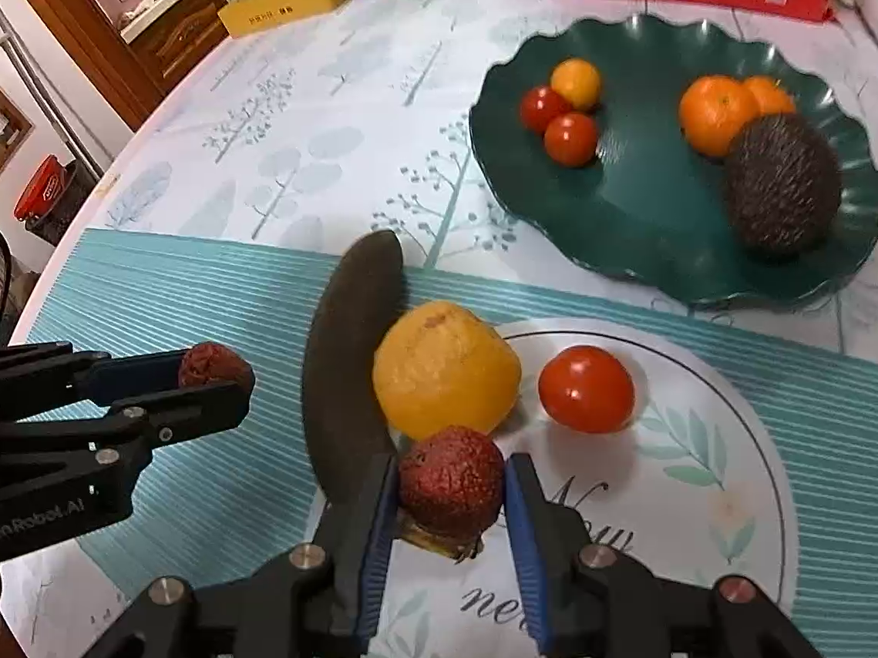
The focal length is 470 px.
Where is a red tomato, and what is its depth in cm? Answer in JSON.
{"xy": [586, 389], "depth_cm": 16.3}
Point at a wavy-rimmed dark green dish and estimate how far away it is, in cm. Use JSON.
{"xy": [649, 244], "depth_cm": 20.1}
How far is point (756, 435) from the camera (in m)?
0.160
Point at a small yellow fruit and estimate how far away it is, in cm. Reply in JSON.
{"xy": [575, 81], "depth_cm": 23.2}
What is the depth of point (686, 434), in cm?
16.9
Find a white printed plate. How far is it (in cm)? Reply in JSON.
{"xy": [701, 508], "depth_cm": 15.5}
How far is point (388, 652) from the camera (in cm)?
15.9
